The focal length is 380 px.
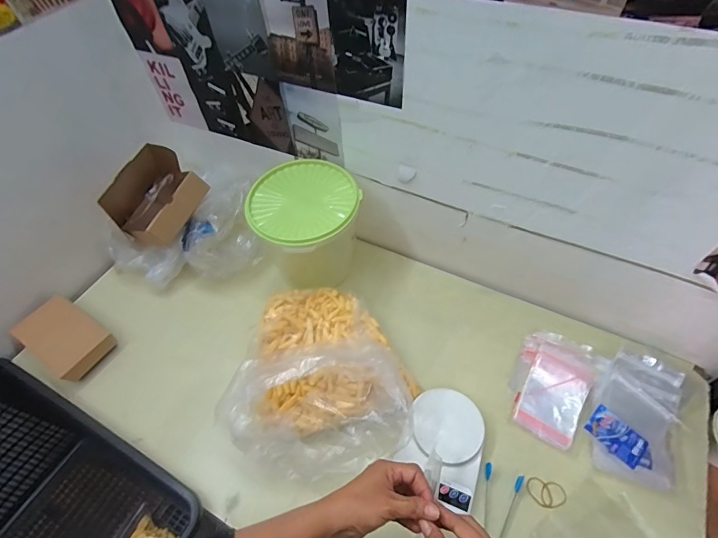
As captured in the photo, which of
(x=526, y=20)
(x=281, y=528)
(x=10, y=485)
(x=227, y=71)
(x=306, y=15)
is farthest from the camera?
(x=10, y=485)

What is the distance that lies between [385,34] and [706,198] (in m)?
0.467

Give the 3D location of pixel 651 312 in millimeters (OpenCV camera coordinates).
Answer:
(506, 77, 664)

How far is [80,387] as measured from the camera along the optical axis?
72.7 centimetres

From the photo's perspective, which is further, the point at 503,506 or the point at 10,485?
the point at 10,485

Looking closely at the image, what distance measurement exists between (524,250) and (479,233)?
0.086m

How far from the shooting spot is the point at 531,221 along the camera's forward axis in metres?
0.651

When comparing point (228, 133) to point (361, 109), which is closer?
point (361, 109)

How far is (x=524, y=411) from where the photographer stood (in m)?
0.653

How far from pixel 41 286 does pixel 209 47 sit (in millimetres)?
639

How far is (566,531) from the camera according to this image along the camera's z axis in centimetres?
55.7

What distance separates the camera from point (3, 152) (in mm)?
810

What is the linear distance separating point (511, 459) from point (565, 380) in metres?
0.169

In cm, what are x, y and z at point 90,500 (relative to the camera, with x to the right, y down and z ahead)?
(-62.4, 53.7, 85.9)

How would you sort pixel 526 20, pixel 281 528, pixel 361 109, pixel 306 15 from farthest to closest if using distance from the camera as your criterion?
pixel 361 109
pixel 306 15
pixel 526 20
pixel 281 528

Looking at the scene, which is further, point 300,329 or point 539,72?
point 300,329

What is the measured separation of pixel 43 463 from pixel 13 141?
722 mm

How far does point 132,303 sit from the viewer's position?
33.61 inches

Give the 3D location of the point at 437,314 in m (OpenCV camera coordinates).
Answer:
(0.164, 0.097, 0.803)

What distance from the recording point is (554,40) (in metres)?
0.444

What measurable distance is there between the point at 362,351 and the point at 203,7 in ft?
2.075

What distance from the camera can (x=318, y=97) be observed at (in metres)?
0.677

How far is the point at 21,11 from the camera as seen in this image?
0.655m
